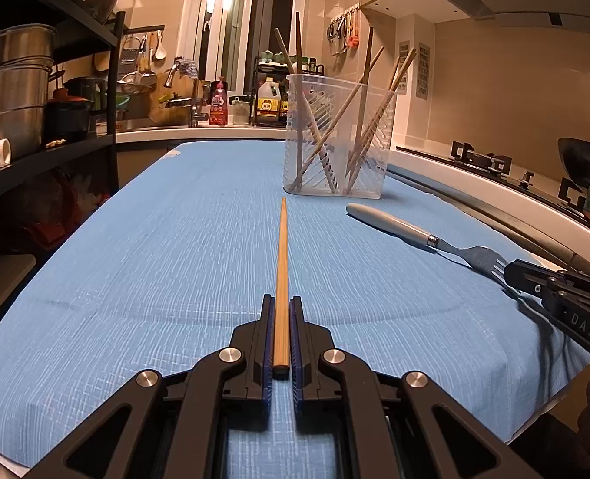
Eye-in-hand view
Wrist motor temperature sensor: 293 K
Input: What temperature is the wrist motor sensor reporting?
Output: The wrist motor sensor is reporting 293 K.
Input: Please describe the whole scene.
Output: A black two-fingered gripper holds a wooden chopstick over a blue covered surface in a kitchen. A clear holder with more chopsticks stands ahead, and a fork is to the right, where part of another black gripper can be seen. Shelves with pots are on the left, a stove is on the right, and bottles and hanging utensils are in the background.
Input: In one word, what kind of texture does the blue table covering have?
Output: Ribbed
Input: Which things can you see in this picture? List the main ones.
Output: I can see a blue covered table, chopsticks, a clear plastic holder, a fork, metal pots on a shelf, bottles, hanging utensils and a gas stove.
Input: What's the z-distance of the wooden chopstick located at [283, 267] from the camera? (Unit: centimetres)
Output: around 16.4 centimeters
